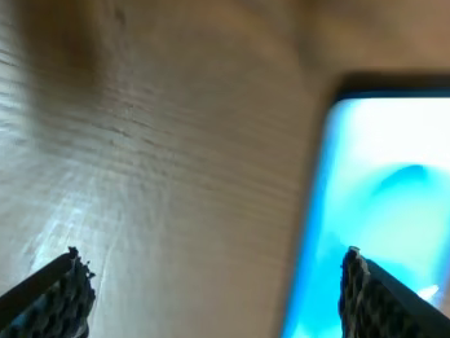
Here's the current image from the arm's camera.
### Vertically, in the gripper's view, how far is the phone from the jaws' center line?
up by 1.6 cm

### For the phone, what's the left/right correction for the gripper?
right by 6.3 cm

